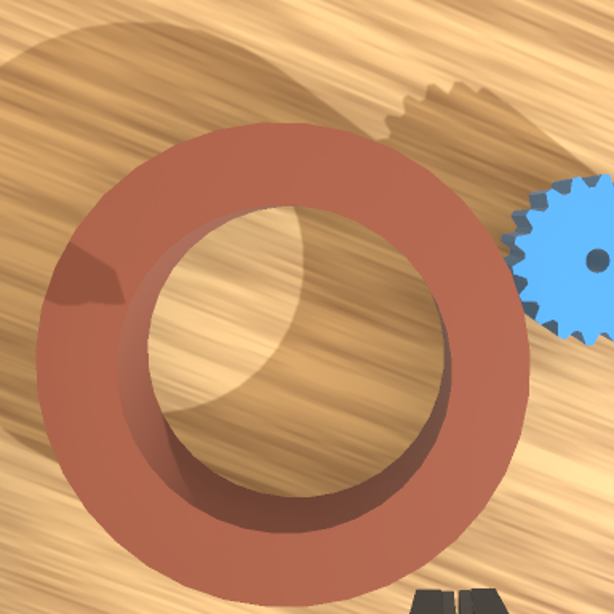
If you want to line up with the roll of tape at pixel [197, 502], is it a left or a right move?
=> left
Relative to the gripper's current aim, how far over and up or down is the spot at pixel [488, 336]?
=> 11 mm right; 29 mm up
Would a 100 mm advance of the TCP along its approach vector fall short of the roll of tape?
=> no
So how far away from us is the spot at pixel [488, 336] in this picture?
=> 182 mm
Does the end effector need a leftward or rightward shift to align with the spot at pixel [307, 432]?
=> left
